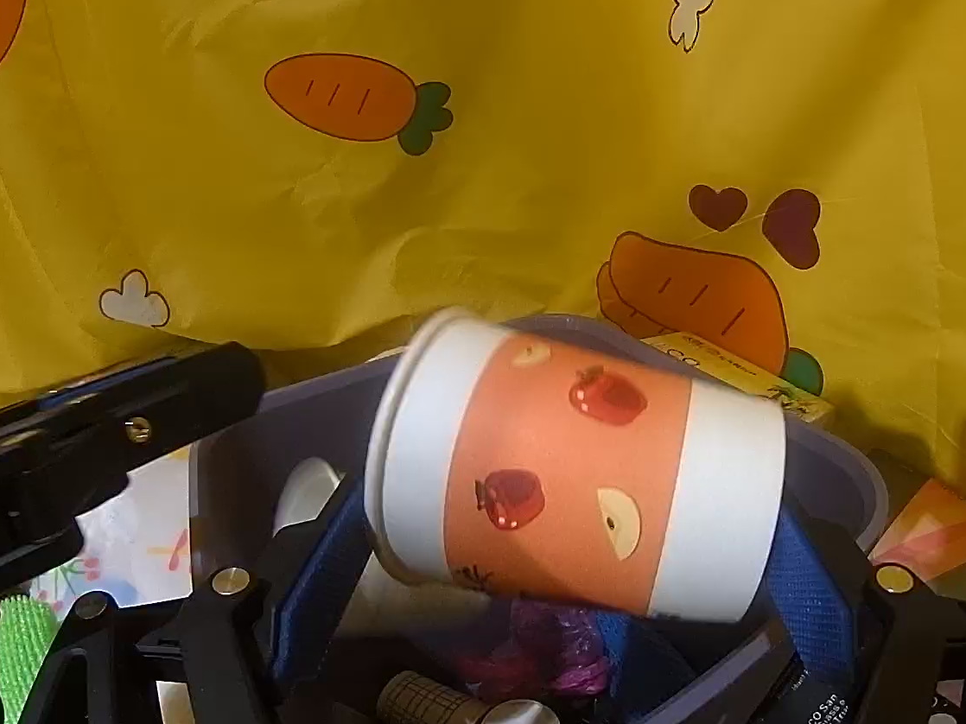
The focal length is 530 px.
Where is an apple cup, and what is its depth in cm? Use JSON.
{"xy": [575, 476], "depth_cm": 9.7}
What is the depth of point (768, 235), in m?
0.311
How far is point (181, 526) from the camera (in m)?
0.251
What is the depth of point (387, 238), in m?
0.476
